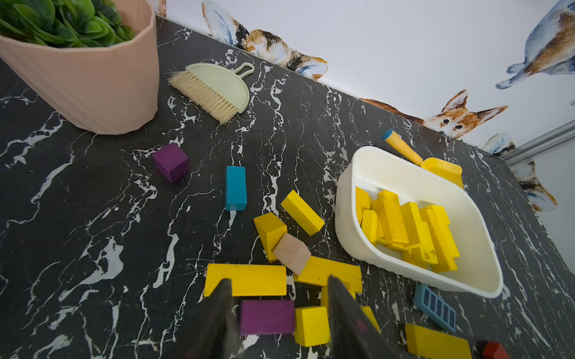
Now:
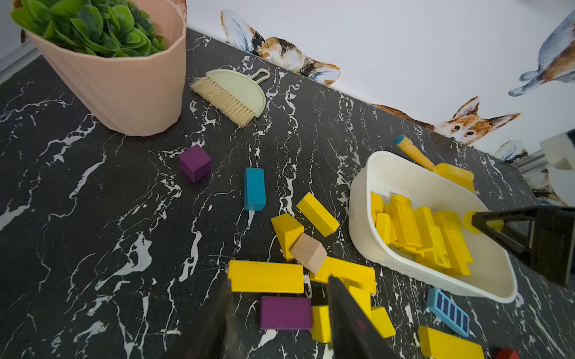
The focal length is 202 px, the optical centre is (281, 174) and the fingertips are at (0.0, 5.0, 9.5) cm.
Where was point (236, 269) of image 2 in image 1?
[215, 273]
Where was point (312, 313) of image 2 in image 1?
[295, 315]
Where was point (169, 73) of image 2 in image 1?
[137, 66]
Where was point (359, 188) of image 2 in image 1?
[345, 184]
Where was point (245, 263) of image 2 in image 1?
[225, 266]
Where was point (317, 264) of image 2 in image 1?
[300, 265]
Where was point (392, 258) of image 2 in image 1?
[377, 257]
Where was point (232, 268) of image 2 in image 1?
[211, 272]
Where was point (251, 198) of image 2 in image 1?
[230, 197]
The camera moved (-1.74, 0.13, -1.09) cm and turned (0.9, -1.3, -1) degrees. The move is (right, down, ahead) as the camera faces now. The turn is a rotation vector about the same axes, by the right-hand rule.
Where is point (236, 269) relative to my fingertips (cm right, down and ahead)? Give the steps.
In image 1: (215, 273)
Lens distortion: small
Corrected for the turn = (215, 273) rotated by (-0.9, 1.3, 1) degrees = (218, 275)
Shift in x = 218 - 236 = -18 px
Pixels from centre = 218 - 281 = -63 px
Depth = (focal length × move right - pixels from centre × move ahead) / shift = (202 × (-1.74) - (-63) × (-1.09)) / (-18) = (-351.48 - 68.67) / (-18) = -420.15 / (-18) = 23.3 cm
Right of the camera ≈ -5.2 cm
Down from the camera ≈ 10.3 cm
From the fingertips = (right, down, depth) - fingertips = (-5.2, 10.3, 23.3) - (0.0, 5.0, 9.5) = (-5.2, 5.3, 13.8) cm
Between the fingers? no
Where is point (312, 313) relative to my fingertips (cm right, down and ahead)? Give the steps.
In image 1: (295, 315)
Lens distortion: small
Corrected for the turn = (295, 315) rotated by (-0.9, 1.3, 1) degrees = (297, 320)
Shift in x = 297 - 312 = -15 px
Pixels from centre = 297 - 281 = 16 px
Depth = (focal length × move right - pixels from centre × move ahead) / shift = (202 × (-1.74) - 16 × (-1.09)) / (-15) = (-351.48 - (-17.44)) / (-15) = -334.04 / (-15) = 22.3 cm
Right of the camera ≈ 3.4 cm
Down from the camera ≈ 14.4 cm
From the fingertips = (right, down, depth) - fingertips = (3.4, 14.4, 22.3) - (0.0, 5.0, 9.5) = (3.4, 9.4, 12.8) cm
Between the fingers? no
